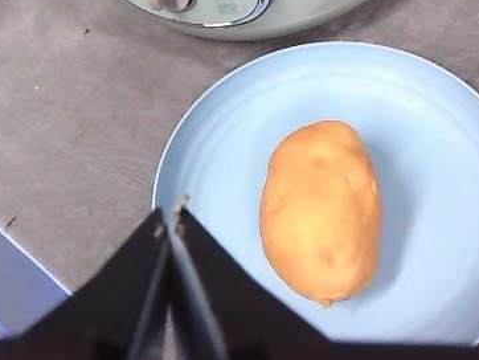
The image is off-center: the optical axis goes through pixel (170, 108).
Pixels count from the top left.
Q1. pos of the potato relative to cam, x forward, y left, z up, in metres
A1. (0.287, -0.073, -0.050)

